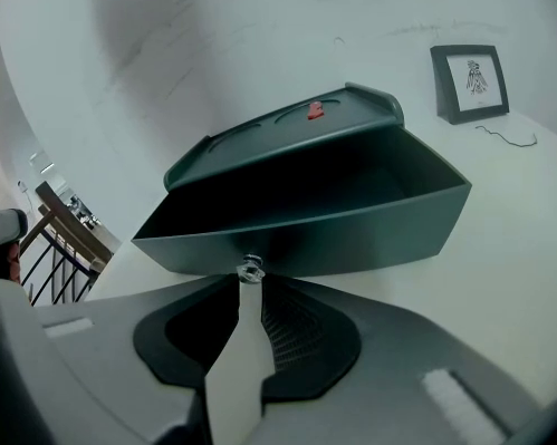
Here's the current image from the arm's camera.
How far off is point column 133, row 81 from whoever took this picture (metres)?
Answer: 0.164 m
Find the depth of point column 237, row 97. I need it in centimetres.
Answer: 19.9 cm
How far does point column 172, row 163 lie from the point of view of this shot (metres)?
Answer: 0.292 m
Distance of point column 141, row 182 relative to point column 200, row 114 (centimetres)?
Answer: 26.7 cm
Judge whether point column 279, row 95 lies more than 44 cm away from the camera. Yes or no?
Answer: no
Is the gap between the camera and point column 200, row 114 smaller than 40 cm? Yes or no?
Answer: yes
